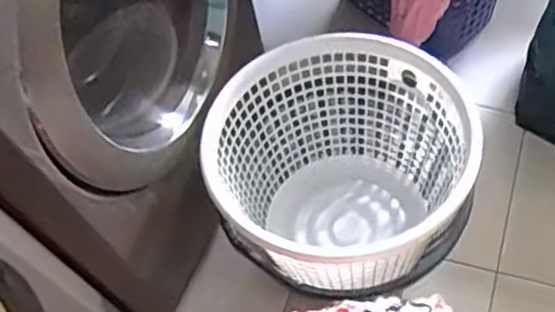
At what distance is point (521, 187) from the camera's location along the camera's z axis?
4.361ft

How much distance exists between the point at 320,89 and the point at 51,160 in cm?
55.1

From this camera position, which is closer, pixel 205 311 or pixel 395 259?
pixel 395 259

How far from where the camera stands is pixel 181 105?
1.148 metres

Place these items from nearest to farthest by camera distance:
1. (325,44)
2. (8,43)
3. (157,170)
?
(8,43), (157,170), (325,44)

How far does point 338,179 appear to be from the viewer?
1.350 meters

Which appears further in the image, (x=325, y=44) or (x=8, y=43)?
(x=325, y=44)

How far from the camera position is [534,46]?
4.489ft

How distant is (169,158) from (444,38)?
70.8 centimetres

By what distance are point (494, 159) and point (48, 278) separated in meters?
0.942

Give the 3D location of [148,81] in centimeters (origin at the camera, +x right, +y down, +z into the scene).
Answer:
(-21.1, -12.2, 112.2)

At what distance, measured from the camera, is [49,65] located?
2.558 ft

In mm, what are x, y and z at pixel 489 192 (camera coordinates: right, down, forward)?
(458, 77, 1349)

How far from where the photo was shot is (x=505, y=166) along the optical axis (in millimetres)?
1368

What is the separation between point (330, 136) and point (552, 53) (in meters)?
0.501

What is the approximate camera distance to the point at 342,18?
5.363 feet

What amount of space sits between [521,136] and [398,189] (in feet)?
1.058

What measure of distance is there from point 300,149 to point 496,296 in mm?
492

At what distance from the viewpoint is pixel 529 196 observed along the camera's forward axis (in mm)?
1313

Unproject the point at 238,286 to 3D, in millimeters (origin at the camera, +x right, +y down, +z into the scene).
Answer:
(-79, 274, 1352)

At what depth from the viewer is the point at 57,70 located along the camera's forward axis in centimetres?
79.3

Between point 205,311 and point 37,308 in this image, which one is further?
point 205,311

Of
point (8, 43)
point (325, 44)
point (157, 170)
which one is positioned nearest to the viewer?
point (8, 43)
